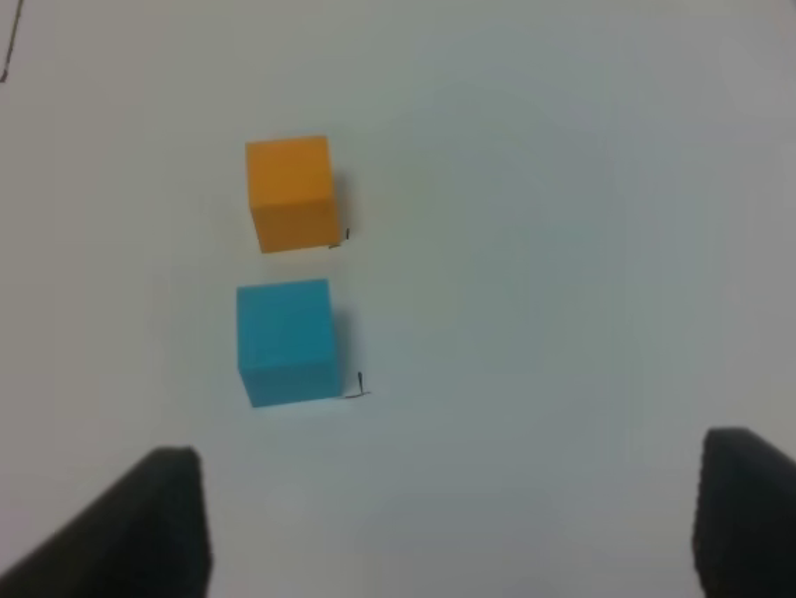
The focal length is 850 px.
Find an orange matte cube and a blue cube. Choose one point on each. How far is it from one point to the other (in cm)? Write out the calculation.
Orange matte cube: at (290, 171), depth ≈ 41.0 cm
Blue cube: at (287, 332), depth ≈ 36.2 cm
Offset across the image ≈ 7.4 cm
Depth offset = 41.0 - 36.2 = 4.8 cm
Total distance = √(offset across the image² + depth offset²) = √(7.4² + 4.8²) = 8.8 cm
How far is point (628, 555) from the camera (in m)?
0.348
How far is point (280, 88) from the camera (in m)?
0.499
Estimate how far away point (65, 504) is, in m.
0.360
